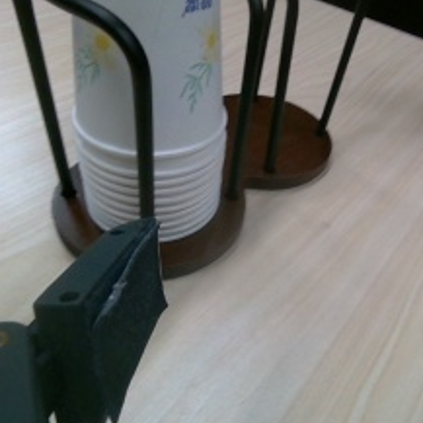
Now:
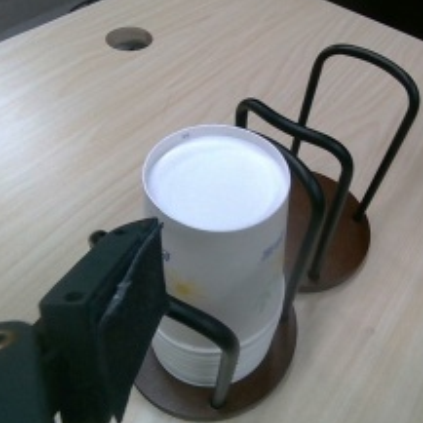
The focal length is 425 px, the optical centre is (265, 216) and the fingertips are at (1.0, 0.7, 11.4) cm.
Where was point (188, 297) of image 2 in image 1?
[105, 54]
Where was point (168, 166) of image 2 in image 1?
out of view
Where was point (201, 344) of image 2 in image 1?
[117, 139]
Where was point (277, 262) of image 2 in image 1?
[207, 35]
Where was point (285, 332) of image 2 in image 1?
[232, 209]
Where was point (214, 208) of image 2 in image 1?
out of view
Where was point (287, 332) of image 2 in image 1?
[234, 209]
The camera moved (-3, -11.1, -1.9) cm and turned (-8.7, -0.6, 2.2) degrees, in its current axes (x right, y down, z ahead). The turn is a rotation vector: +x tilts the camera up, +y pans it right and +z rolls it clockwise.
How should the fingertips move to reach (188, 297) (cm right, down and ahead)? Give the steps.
In image 1: (105, 54)
Lens distortion: small
Without the rotation = (105, 54) rotated by (8.7, 0.6, -2.2) degrees = (91, -17)
Shift in y = -17 - 297 = -314 px
Pixels from centre = -17 - 216 = -233 px
Depth = (focal length * move down - pixels from centre * move ahead) / shift = (425 * (-11.1) - (-233) * (-1.9)) / (-314) = (-4717.5 - 442.7) / (-314) = -5160.2 / (-314) = 16.4 cm
Right of the camera = (x - centre x) * depth / focal length = (188 - 265) * 16.4 / 425 = -3.0 cm
Down from the camera = (y - centre y) * depth / focal length = (297 - 216) * 16.4 / 425 = 3.1 cm
Offset = (right, down, depth) - fingertips = (-3.0, 3.1, 16.4) - (1.0, 0.7, 11.4) = (-4.0, 2.4, 5.0) cm
Would closing now pinch that exact spot? no
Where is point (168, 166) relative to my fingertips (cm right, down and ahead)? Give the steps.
In image 1: out of view, so can't triangulate
Depth by eye: about 16.0 cm
Right of the camera = (x - centre x) * depth / focal length = (168 - 265) * 16.0 / 425 = -3.7 cm
Down from the camera = (y - centre y) * depth / focal length = (166 - 216) * 16.0 / 425 = -1.9 cm
Offset = (right, down, depth) - fingertips = (-3.7, -1.9, 16.0) - (1.0, 0.7, 11.4) = (-4.7, -2.6, 4.6) cm
Would closing now pinch that exact spot? no
